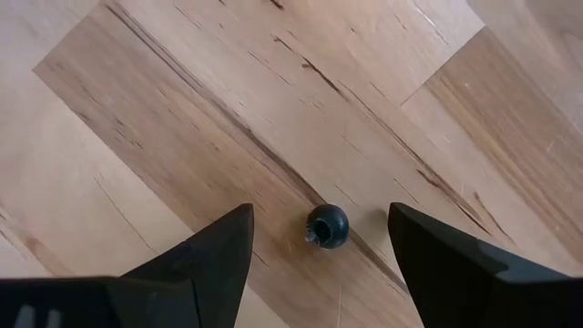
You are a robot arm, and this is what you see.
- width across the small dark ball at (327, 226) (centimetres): 1.5
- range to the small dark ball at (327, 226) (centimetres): 10.0
